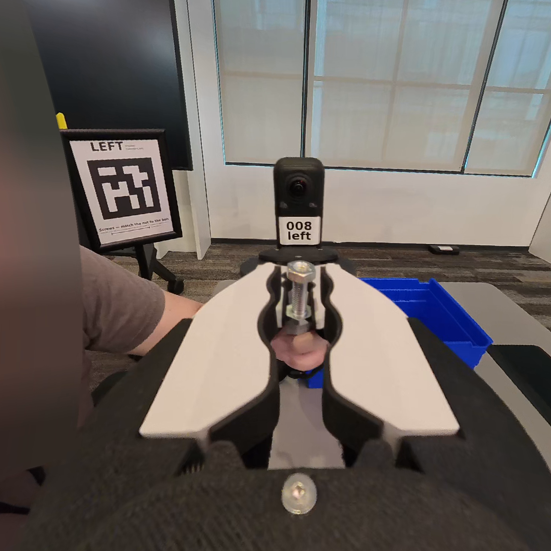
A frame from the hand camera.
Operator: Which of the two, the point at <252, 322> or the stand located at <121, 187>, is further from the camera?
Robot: stand located at <121, 187>
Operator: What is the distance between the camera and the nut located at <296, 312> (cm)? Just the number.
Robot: 16.0
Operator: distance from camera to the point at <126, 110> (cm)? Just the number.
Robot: 131.7
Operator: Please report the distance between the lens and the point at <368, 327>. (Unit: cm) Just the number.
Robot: 8.9
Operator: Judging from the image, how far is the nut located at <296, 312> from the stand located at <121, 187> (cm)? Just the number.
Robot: 85.9
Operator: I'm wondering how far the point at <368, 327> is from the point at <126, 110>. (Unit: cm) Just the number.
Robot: 153.8
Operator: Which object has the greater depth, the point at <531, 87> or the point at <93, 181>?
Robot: point at <531, 87>
